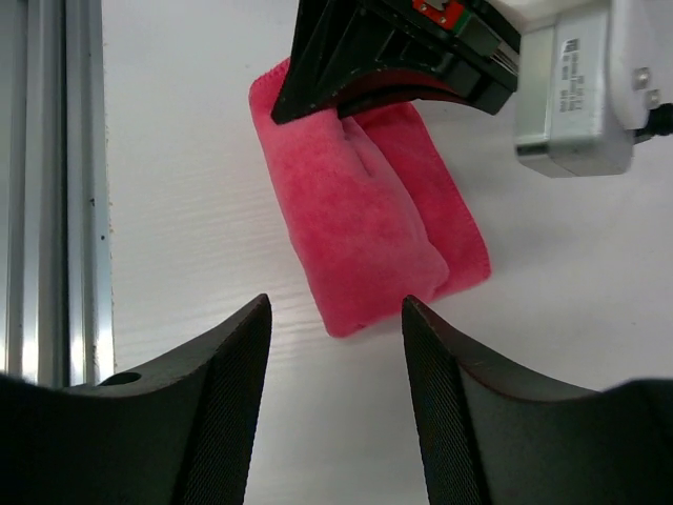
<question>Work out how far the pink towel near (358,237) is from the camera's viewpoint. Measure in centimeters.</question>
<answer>Estimated at 20.3 cm.</answer>
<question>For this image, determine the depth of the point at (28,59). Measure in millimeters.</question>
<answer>Looks like 290 mm.</answer>
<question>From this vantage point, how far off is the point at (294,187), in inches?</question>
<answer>The depth is 8.2 in.</answer>
